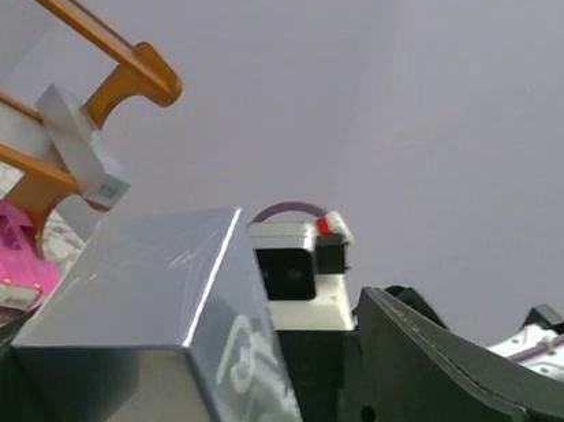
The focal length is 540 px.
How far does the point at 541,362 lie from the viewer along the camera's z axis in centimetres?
47.2

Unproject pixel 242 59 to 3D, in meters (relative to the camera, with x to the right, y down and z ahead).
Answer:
(-0.062, -0.235, 0.839)

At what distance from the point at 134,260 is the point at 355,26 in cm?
77.9

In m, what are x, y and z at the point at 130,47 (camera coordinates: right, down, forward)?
(-0.179, -0.193, 0.626)

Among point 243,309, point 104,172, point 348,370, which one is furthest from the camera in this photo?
point 104,172

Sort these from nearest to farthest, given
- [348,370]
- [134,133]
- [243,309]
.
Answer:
1. [243,309]
2. [348,370]
3. [134,133]

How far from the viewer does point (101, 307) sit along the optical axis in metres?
0.101

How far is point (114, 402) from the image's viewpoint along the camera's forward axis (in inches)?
3.97

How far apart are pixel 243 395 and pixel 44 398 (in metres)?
0.042

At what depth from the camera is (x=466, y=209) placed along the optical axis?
2.654ft

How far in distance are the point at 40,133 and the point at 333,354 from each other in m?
0.476

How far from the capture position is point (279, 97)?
2.736 feet

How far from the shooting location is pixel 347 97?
2.704 feet

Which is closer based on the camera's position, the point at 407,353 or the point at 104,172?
the point at 407,353

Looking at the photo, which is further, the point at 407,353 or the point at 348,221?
the point at 348,221

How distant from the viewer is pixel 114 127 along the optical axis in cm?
86.6

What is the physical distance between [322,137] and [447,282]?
0.287m

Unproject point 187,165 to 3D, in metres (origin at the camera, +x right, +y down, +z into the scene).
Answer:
(-0.151, -0.072, 0.852)

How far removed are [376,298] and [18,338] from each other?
3.26 inches

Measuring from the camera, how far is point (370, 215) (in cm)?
82.4

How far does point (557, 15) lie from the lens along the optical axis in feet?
2.586

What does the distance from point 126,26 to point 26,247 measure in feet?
1.446
